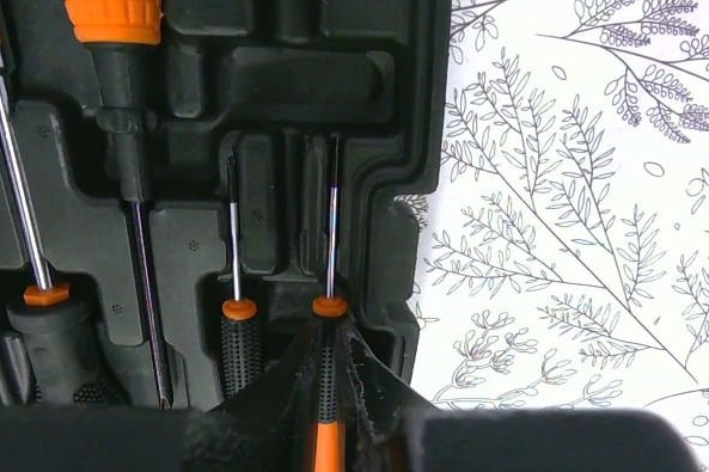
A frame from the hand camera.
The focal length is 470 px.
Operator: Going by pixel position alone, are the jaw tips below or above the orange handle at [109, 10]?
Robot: below
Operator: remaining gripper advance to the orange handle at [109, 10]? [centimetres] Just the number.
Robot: 3.8
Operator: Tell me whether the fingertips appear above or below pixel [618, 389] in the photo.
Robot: above
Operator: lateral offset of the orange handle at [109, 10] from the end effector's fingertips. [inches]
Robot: left by 2.1
